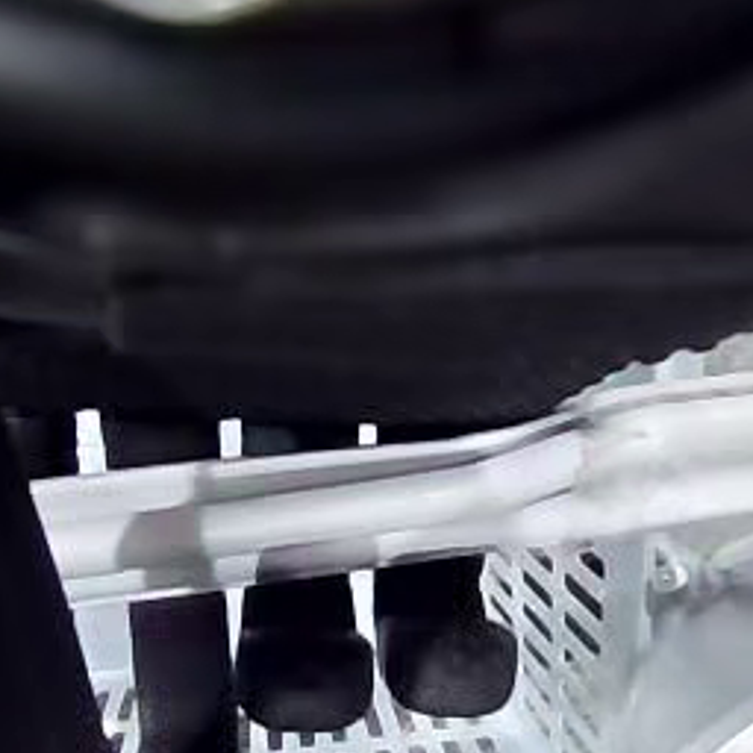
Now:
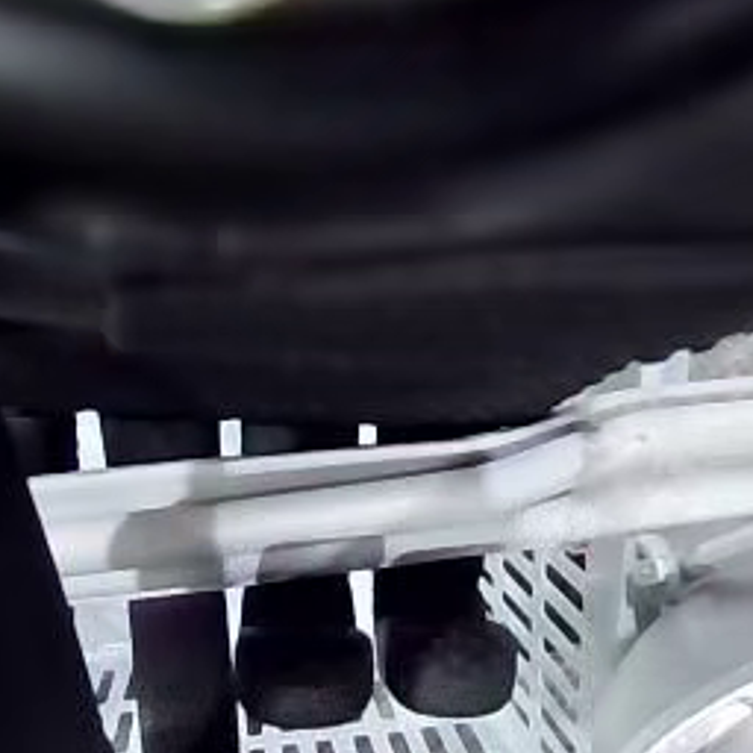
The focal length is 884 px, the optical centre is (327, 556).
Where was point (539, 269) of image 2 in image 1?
on the gripper
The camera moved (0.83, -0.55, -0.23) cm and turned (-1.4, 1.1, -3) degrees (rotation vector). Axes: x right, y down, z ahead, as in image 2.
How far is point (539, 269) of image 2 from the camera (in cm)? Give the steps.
Same point in image 1: it moves with the camera, so can't triangulate
Depth ≈ 5.4 cm
